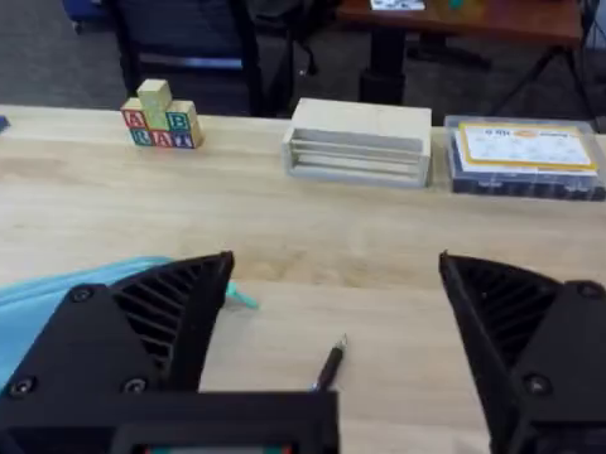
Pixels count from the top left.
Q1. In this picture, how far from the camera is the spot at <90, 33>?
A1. 3316 mm

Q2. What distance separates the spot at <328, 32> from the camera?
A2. 3121 mm

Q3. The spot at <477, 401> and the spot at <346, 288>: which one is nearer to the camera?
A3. the spot at <477, 401>

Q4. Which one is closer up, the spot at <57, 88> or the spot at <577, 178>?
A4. the spot at <577, 178>

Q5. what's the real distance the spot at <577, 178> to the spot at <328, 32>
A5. 2886 mm

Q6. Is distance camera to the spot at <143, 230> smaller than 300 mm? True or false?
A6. false

